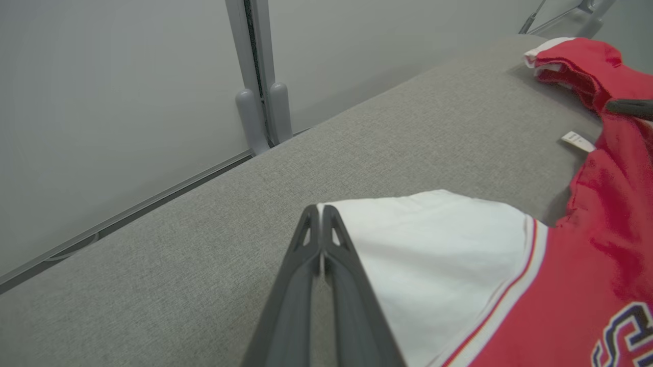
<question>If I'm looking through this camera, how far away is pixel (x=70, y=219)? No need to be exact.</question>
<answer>425 mm.</answer>
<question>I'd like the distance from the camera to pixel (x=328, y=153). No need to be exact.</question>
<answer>253 mm.</answer>
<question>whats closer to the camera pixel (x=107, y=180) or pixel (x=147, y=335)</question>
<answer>Pixel (x=147, y=335).</answer>
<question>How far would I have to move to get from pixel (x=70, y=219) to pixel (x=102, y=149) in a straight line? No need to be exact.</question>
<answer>158 mm.</answer>
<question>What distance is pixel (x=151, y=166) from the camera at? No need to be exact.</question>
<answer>463 mm.</answer>
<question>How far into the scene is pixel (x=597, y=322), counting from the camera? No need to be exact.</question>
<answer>167 mm.</answer>
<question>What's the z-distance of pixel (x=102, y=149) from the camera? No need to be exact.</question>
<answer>387 mm.</answer>
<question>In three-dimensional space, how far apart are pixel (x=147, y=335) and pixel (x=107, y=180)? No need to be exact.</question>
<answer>398 mm.</answer>
